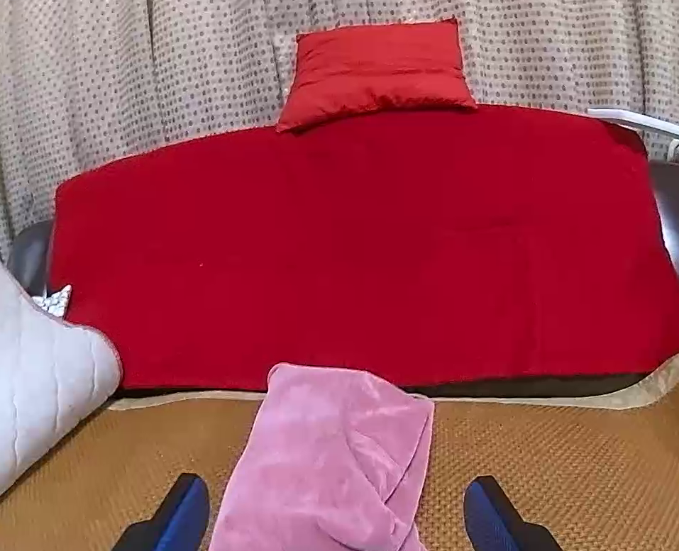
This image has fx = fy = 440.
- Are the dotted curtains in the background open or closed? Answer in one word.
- Closed
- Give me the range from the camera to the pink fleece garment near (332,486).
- 37.7 cm.
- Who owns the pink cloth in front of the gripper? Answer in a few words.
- Can't tell from the photo
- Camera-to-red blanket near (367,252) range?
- 79.2 cm.
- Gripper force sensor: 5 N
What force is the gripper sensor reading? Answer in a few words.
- 5 N
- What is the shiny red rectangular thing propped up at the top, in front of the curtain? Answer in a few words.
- A red cushion
